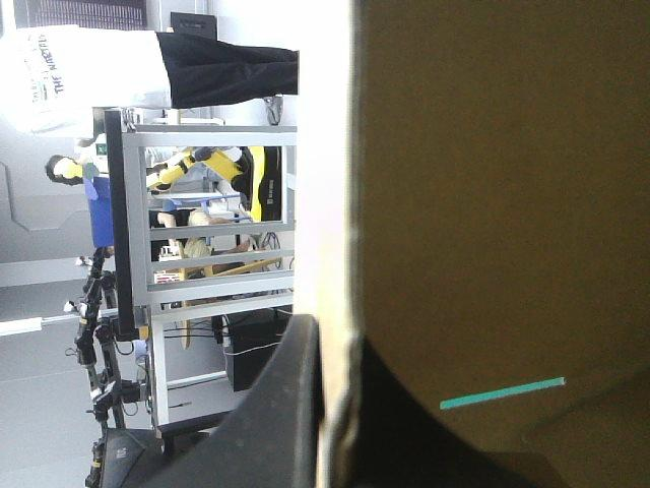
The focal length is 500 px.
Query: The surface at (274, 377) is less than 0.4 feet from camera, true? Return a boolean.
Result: true
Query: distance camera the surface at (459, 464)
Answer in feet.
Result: roughly 0.2 feet
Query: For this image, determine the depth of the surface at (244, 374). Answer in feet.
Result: roughly 6.8 feet
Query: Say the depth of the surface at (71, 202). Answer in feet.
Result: roughly 14.5 feet
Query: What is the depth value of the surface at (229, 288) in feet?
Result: roughly 5.8 feet
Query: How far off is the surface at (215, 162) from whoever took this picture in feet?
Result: roughly 11.1 feet
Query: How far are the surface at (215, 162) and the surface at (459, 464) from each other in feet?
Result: roughly 11.2 feet
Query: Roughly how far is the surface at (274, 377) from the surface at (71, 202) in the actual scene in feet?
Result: roughly 15.9 feet
